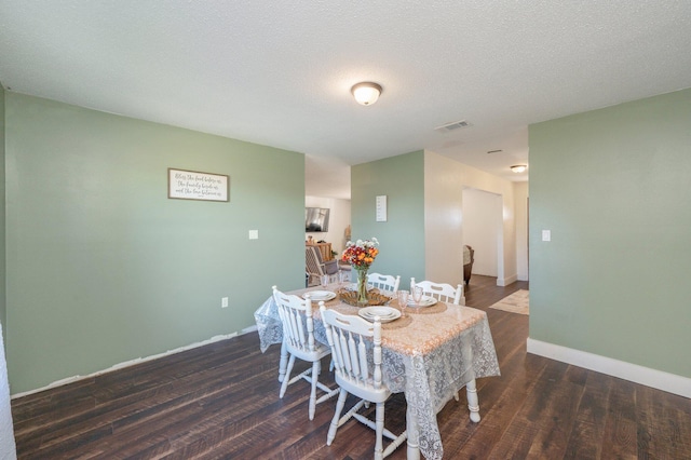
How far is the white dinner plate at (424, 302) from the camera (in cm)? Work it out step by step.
Edge pixels: (407, 304), (436, 299)
Physical size: about 22.4 cm
Apparent size = sqrt((436 - 407)^2 + (304 - 299)^2) = 29 px
Focal length: about 290 px
Depth = focal length * physical size / apparent size = 290 * 22.4 / 29 = 224.0 cm
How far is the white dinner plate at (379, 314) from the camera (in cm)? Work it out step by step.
Edge pixels: (358, 314), (400, 314)
Physical size: about 28.3 cm
Apparent size = 400 - 358 = 42 px
Depth = focal length * physical size / apparent size = 290 * 28.3 / 42 = 195.4 cm
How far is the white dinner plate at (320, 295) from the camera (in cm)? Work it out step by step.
Edge pixels: (304, 295), (336, 295)
Physical size: about 25.7 cm
Apparent size = 336 - 304 = 32 px
Depth = focal length * physical size / apparent size = 290 * 25.7 / 32 = 232.9 cm
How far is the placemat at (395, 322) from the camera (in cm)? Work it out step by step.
Edge pixels: (381, 328), (413, 318)
Physical size: about 20.0 cm
Apparent size = sqrt((413 - 381)^2 + (328 - 318)^2) = 34 px
Depth = focal length * physical size / apparent size = 290 * 20.0 / 34 = 170.6 cm
